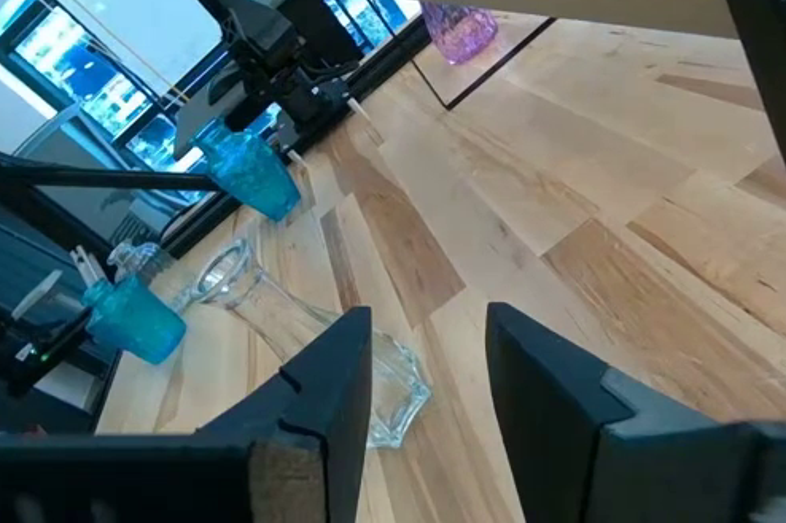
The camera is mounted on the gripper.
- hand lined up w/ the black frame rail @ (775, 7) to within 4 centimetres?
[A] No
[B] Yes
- A
